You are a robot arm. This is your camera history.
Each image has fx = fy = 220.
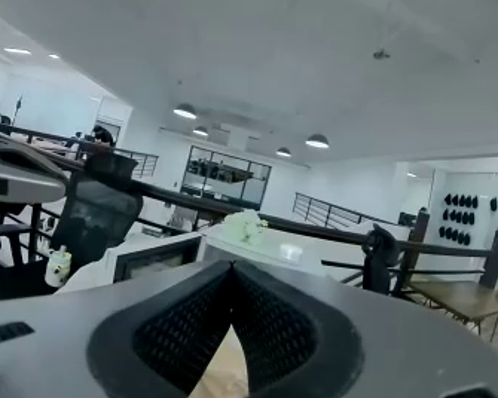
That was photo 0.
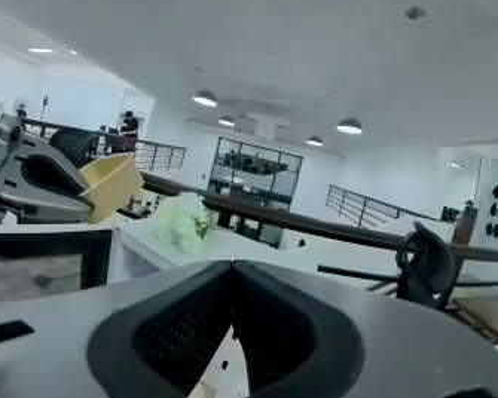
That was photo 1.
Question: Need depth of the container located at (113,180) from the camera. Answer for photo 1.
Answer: 10.3 inches

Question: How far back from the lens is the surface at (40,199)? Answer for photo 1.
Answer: 7.2 inches

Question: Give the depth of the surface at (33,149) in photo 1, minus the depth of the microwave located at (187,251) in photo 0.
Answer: -21.8 inches

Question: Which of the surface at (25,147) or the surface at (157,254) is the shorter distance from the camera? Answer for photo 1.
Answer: the surface at (25,147)

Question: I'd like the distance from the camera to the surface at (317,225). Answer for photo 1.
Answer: 42.4 inches

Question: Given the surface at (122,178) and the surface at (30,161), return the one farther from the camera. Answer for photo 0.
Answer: the surface at (122,178)

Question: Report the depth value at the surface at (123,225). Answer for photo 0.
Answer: 42.3 inches

